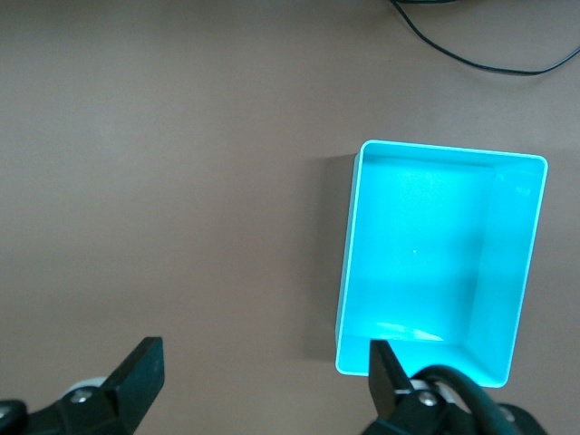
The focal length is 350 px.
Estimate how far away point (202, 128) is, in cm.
53.6
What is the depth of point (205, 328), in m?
0.580
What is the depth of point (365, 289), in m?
0.569
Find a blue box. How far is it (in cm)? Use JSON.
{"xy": [444, 217], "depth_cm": 55.0}
